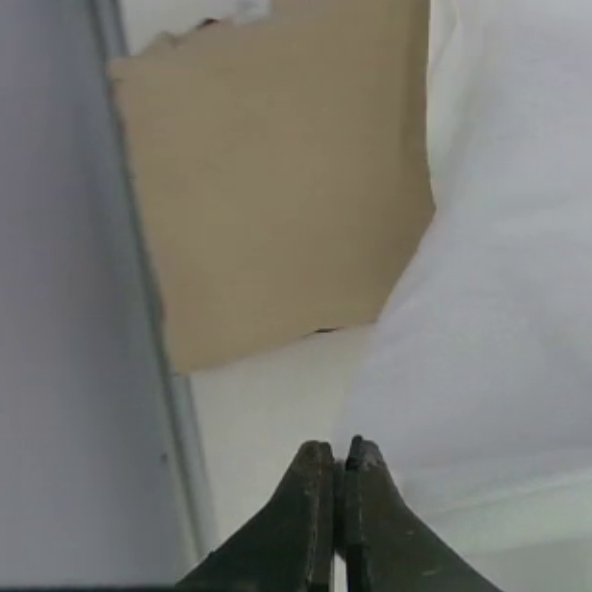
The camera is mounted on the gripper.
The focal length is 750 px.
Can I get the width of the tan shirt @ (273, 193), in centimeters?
approx. 19.7 cm

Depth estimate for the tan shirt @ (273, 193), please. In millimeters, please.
approx. 466 mm

